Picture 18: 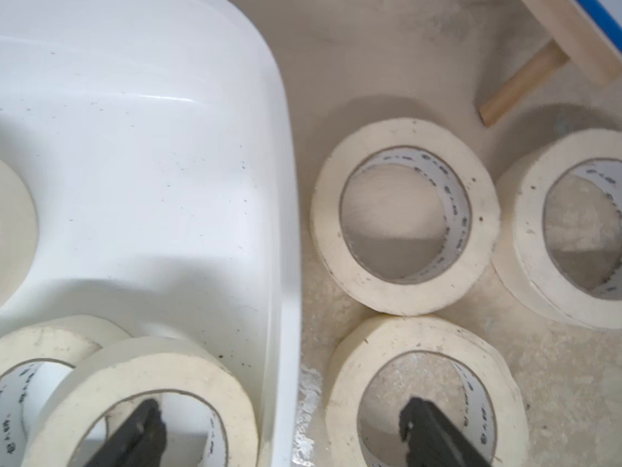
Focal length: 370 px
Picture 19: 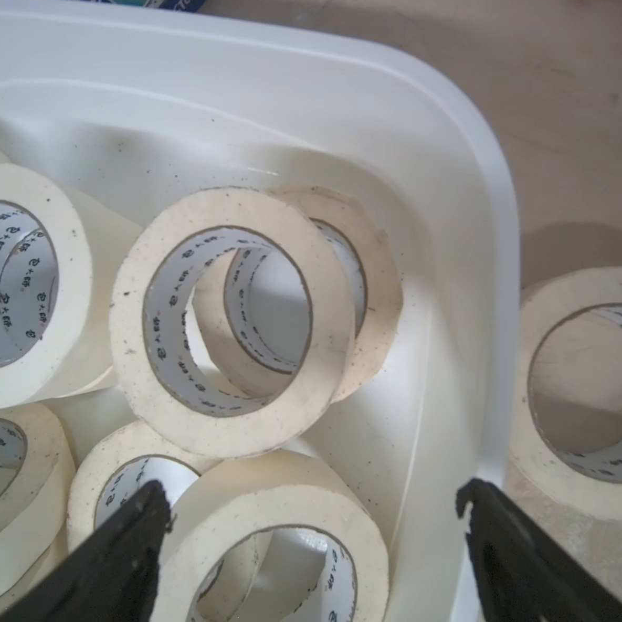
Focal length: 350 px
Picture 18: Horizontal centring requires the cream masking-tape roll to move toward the left.
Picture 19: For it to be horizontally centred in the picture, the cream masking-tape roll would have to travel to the right.
